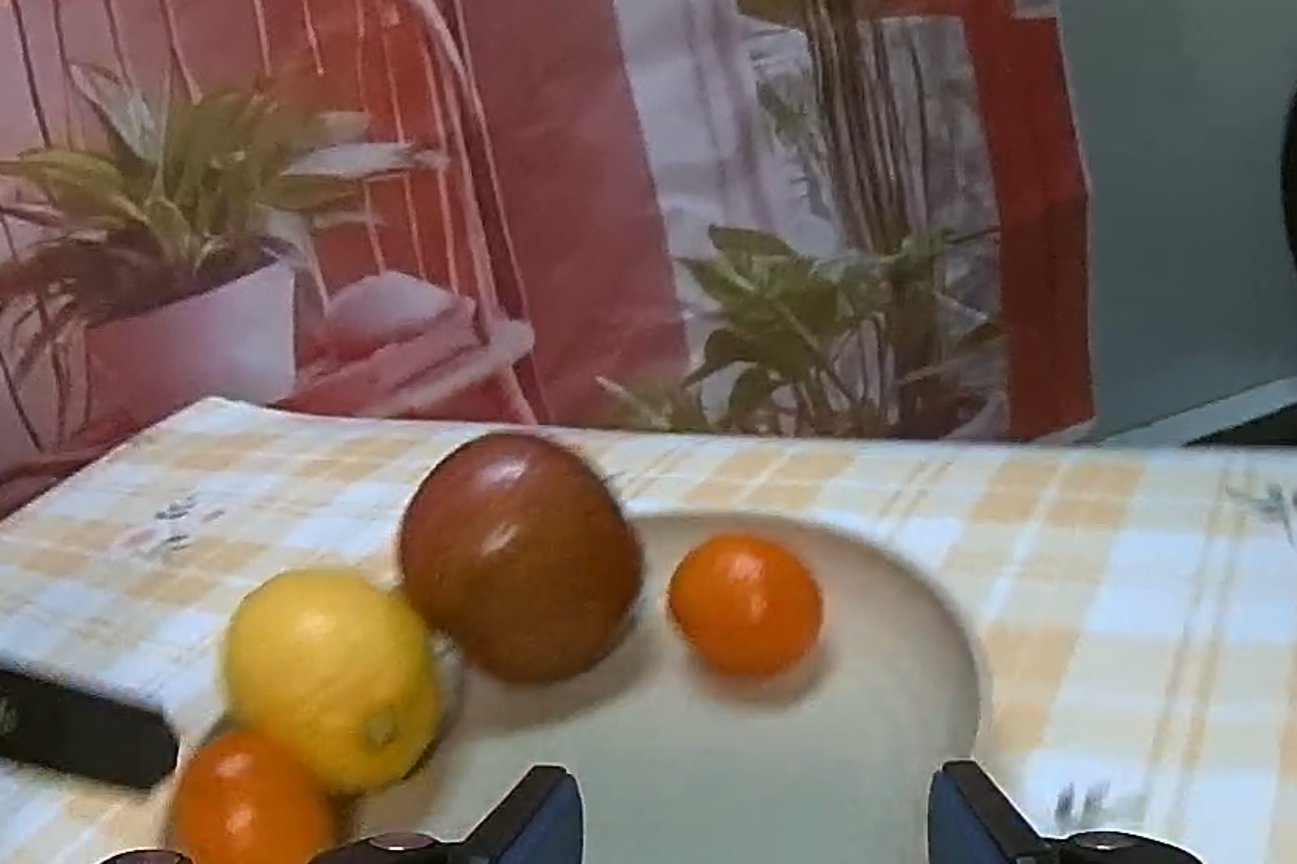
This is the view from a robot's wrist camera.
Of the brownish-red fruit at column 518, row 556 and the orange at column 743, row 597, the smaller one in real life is the orange.
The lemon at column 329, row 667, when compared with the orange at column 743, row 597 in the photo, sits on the left.
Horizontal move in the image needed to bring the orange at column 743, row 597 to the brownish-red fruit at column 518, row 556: left.
